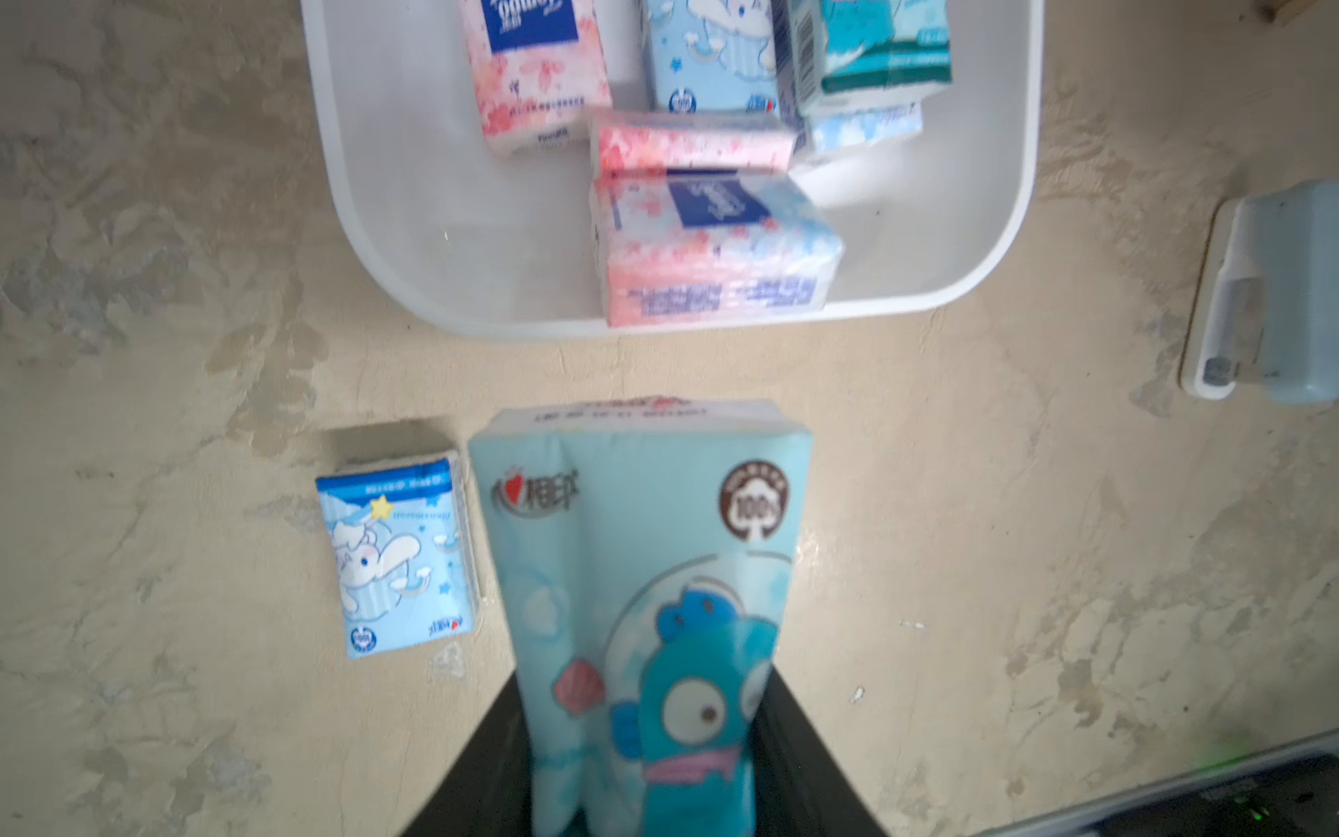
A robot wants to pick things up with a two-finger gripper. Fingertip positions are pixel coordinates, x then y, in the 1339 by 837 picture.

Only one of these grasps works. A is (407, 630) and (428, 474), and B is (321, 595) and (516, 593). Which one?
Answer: B

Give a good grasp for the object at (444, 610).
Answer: [[328, 553], [494, 528]]

